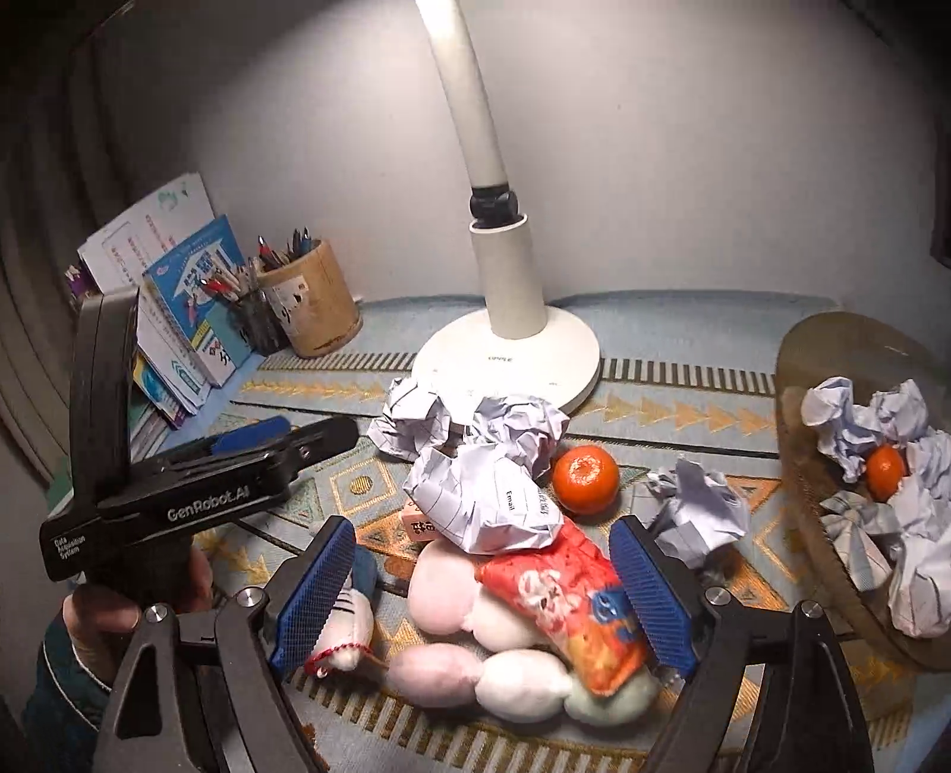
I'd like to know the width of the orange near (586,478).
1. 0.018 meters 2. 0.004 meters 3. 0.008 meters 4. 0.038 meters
4
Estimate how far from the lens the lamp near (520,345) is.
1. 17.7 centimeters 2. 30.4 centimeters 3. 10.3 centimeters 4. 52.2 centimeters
2
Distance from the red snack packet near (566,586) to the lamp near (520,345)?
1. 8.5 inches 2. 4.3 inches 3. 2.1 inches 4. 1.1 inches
1
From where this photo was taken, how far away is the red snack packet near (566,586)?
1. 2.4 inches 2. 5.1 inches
2
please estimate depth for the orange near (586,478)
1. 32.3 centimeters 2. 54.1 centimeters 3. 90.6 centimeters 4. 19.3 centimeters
4
